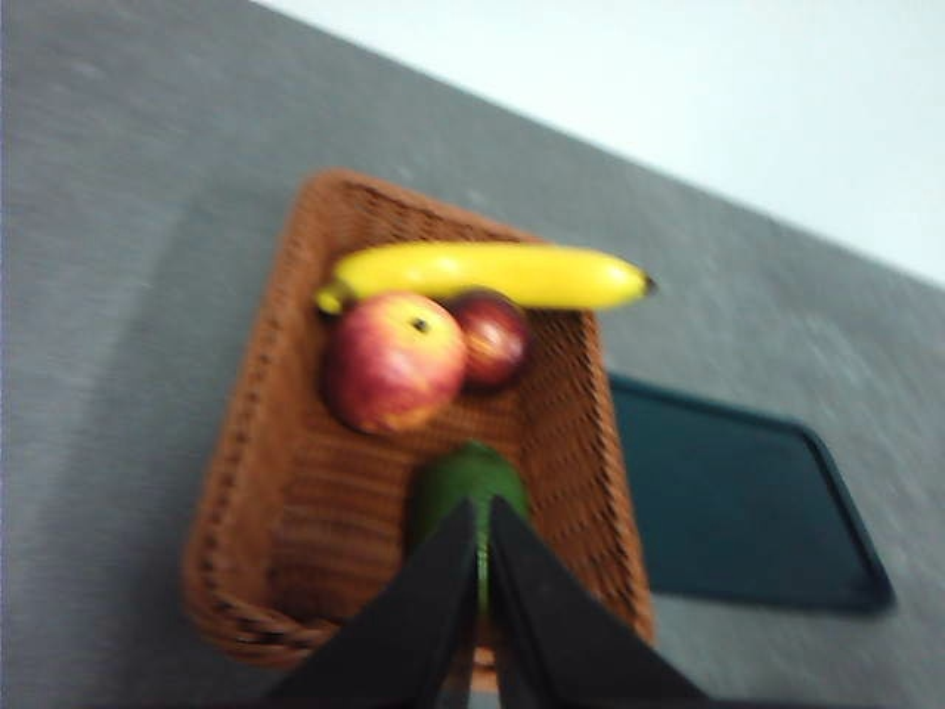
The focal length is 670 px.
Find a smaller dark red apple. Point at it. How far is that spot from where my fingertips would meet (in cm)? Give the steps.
Where the fingertips would meet: at (488, 516), depth ~ 12.3 cm
Smaller dark red apple: at (493, 324), depth ~ 37.3 cm
Ahead = object depth - fingertip depth = 37.3 - 12.3 = 25.0 cm
Right of the fingertips ~ 0.5 cm
Down from the fingertips ~ -4.7 cm
Distance = sqrt(ahead**2 + right**2 + down**2) = sqrt(25.0**2 + 0.5**2 + (-4.7)**2) = 25.4 cm
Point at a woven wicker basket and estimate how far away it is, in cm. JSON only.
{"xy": [297, 535], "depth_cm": 31.0}
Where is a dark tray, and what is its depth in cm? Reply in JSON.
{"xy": [746, 513], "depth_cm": 46.9}
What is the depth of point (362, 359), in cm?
32.0
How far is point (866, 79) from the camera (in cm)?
73.7
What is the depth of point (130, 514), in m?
0.293
